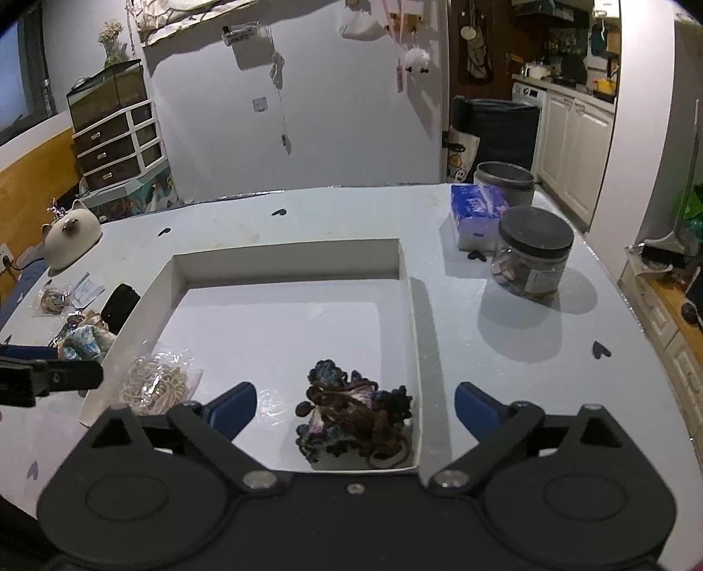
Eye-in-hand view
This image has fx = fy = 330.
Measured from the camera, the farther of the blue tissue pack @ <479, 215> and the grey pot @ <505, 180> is the grey pot.
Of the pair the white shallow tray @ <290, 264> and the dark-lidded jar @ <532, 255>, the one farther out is the white shallow tray.
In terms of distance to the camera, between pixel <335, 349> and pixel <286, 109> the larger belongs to pixel <286, 109>.
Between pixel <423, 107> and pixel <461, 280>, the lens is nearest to pixel <461, 280>.
